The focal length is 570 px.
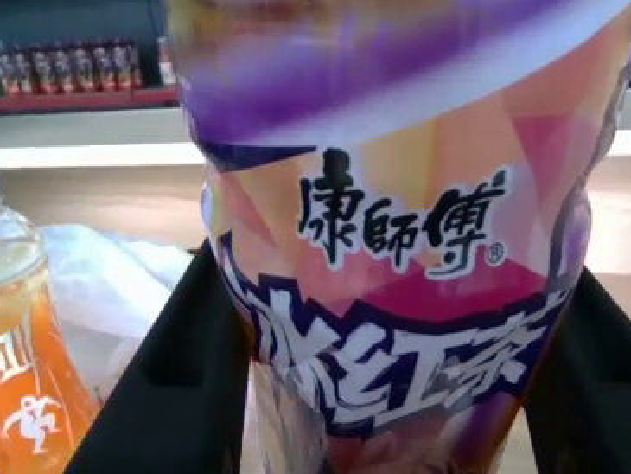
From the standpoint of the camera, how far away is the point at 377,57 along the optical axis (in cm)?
5.7

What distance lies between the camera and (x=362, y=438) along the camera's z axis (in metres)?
0.09

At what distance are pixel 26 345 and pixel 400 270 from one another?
0.982 feet

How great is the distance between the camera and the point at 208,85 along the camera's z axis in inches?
2.59

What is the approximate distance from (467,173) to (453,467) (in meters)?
0.06

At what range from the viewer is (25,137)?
533mm

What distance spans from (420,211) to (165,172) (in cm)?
55.1

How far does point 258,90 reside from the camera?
0.204 feet

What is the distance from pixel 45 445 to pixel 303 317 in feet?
1.04

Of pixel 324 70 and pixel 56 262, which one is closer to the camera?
pixel 324 70

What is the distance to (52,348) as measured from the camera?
1.091 ft

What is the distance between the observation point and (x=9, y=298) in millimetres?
300

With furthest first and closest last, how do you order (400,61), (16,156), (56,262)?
(16,156) → (56,262) → (400,61)

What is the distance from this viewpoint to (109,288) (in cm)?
38.9

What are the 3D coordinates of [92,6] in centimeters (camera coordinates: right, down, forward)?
(-73.3, -75.8, 186.2)

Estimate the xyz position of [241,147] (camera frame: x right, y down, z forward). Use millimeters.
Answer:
(-9, -11, 68)

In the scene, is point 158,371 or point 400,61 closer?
point 400,61

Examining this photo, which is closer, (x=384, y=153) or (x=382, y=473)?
(x=384, y=153)

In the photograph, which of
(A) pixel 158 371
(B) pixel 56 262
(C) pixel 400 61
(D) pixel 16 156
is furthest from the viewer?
(D) pixel 16 156

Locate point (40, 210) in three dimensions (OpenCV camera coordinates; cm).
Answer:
(-30.8, -3.0, 63.9)

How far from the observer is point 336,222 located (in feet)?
0.22

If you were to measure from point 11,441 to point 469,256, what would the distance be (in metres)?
0.34
